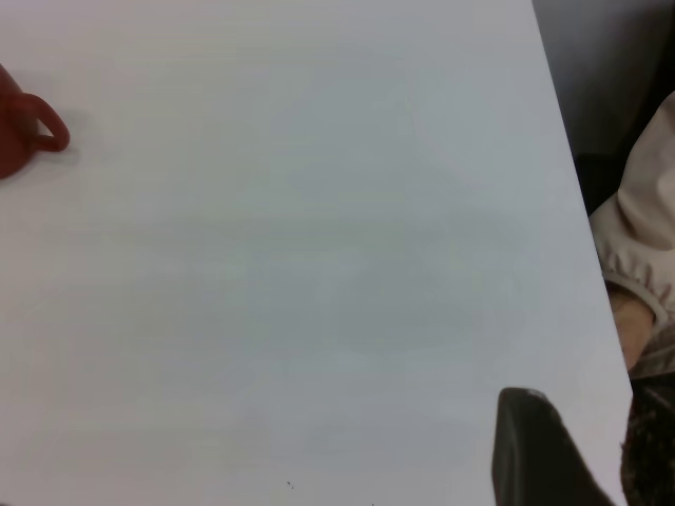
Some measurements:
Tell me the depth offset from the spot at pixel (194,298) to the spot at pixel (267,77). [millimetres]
111
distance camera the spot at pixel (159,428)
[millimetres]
458
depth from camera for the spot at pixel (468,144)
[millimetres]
578
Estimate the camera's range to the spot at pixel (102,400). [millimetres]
468
